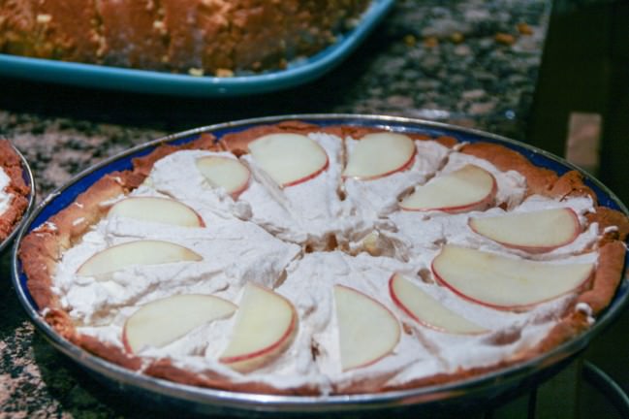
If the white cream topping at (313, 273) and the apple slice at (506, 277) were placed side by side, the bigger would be the white cream topping.
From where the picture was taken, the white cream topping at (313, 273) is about 52.7 centimeters away.
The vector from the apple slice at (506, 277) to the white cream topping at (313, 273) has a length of 8.2 centimeters.
